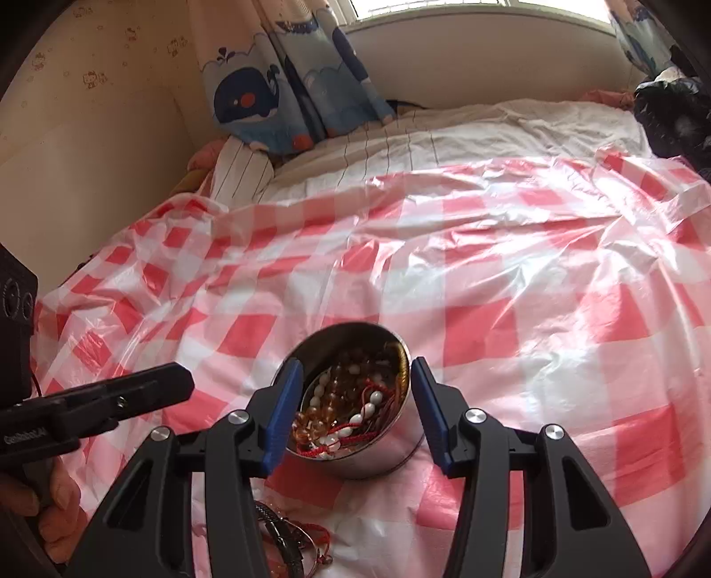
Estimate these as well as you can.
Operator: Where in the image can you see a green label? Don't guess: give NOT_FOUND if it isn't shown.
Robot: NOT_FOUND
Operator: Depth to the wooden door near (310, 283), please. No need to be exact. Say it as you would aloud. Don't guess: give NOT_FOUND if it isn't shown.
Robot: NOT_FOUND
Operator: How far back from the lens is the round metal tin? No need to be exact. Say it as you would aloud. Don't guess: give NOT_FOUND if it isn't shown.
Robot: five inches
